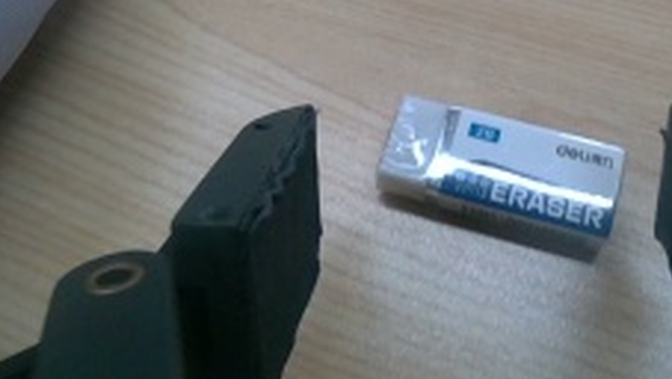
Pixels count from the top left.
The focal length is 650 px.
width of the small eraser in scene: 1.9 cm
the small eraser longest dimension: 4.2 cm
